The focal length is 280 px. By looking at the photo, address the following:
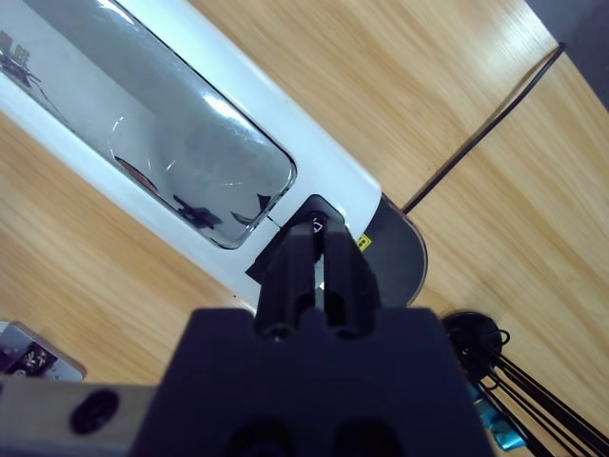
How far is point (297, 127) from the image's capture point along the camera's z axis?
0.122 m

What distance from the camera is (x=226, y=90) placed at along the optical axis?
11.6 cm

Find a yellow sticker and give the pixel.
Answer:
(363,241)

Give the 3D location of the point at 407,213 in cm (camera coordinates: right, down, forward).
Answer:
(11.9, -3.6, 35.3)

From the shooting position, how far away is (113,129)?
115mm

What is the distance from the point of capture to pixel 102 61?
0.361ft

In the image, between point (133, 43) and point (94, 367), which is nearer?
point (133, 43)

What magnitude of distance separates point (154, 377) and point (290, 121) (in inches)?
15.11

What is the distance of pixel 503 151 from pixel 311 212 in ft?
1.113

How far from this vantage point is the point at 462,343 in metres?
0.369

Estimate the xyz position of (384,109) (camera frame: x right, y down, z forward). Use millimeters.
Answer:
(84, -153, 328)

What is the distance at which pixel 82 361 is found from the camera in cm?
35.1

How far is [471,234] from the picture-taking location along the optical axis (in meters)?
0.364

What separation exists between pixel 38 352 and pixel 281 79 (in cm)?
42.5

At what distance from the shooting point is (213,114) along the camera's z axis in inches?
4.61

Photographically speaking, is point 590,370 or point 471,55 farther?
point 590,370

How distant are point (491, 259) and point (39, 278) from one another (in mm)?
563

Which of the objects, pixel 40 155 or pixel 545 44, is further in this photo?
pixel 545 44
